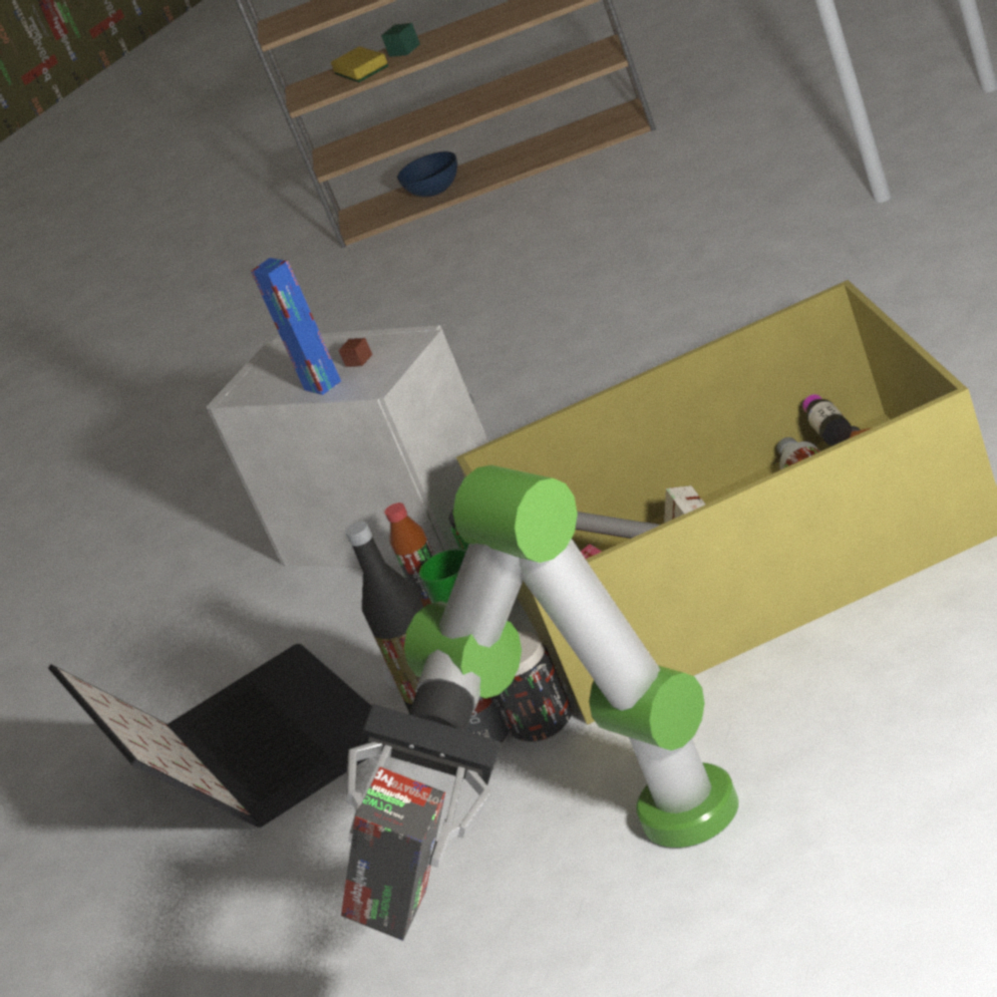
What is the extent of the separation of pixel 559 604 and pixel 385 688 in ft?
2.419

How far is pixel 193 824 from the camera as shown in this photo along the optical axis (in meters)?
3.146

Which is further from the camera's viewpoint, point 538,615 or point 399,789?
point 538,615

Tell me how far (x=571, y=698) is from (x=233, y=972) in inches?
22.31

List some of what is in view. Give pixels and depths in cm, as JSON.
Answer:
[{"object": "bottle", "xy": [827, 420], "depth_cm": 324.2}]

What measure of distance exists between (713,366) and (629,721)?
769 millimetres

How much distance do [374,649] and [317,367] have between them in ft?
1.346

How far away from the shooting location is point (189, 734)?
10.862 ft

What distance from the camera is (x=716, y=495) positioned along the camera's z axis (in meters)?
3.373

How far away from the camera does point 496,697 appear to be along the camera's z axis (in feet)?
9.900

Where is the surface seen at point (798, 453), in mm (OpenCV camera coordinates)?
(413, -63, 3273)

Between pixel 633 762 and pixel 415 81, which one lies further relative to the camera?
pixel 415 81

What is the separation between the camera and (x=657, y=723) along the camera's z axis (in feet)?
8.737

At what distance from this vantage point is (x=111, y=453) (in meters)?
4.195

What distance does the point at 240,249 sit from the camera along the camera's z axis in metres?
4.782

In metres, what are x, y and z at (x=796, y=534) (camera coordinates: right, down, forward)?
(0.374, 0.046, 2.981)

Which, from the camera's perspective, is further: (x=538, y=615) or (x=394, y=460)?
(x=394, y=460)

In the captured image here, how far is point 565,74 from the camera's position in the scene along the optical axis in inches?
178.71
